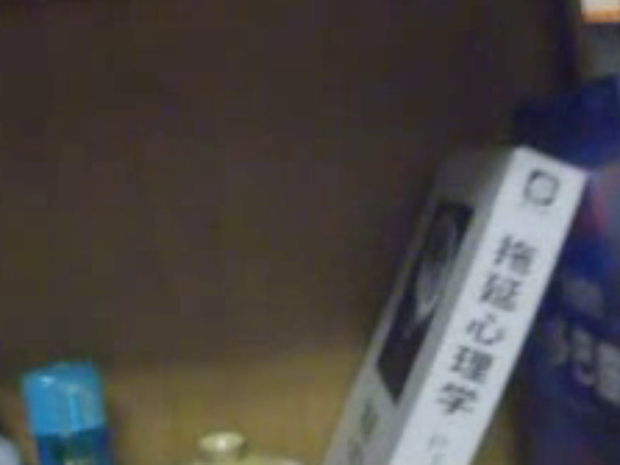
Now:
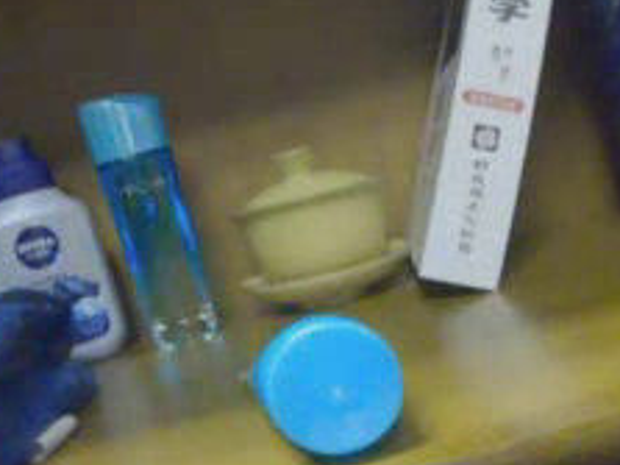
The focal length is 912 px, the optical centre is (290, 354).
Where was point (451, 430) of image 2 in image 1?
out of view
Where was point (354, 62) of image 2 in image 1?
[294, 322]
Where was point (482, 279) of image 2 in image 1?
out of view
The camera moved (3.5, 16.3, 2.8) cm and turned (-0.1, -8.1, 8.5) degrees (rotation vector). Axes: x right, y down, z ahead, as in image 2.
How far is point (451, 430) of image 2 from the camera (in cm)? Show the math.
In image 1: out of view, so can't triangulate
Estimated depth ≈ 20.1 cm
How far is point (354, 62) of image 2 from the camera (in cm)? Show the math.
In image 1: (294, 322)
Lens distortion: too large to triangulate
Estimated depth ≈ 50.5 cm
